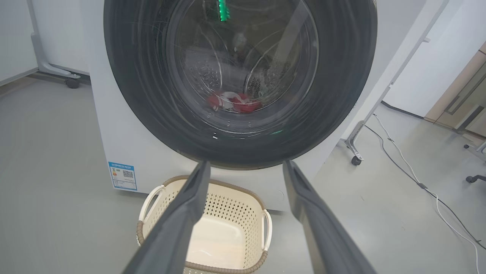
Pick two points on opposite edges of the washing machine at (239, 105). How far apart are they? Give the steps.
Real size ≈ 56.4 cm
Edge pixels: (95, 105), (354, 105)
Size in the image = 354 - 95 = 259 px
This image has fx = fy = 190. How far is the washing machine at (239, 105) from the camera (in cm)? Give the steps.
Distance from the camera = focal length * real size / size in the image = 190 * 56.4 / 259 = 41.4 cm
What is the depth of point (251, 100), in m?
0.468
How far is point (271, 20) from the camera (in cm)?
36.0
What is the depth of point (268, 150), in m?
0.445
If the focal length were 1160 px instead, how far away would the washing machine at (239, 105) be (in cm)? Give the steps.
Distance from the camera = focal length * real size / size in the image = 1160 * 56.4 / 259 = 252.6 cm
